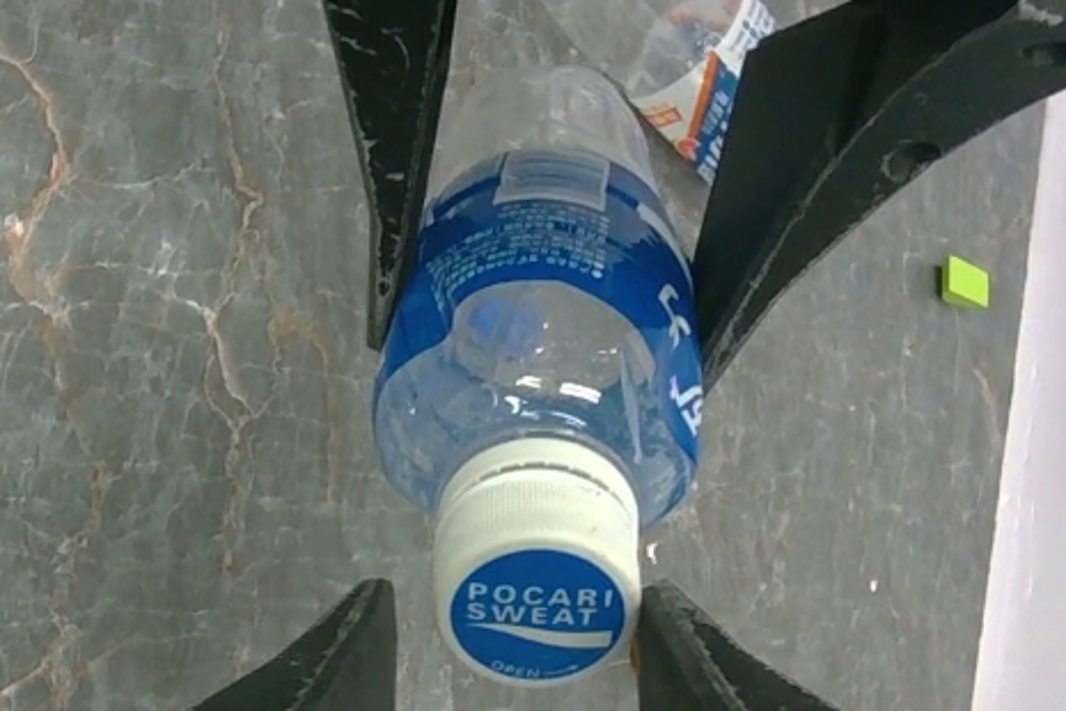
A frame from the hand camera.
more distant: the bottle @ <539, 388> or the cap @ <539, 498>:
The bottle
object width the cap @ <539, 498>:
3 centimeters
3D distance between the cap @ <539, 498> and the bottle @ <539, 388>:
3 centimeters
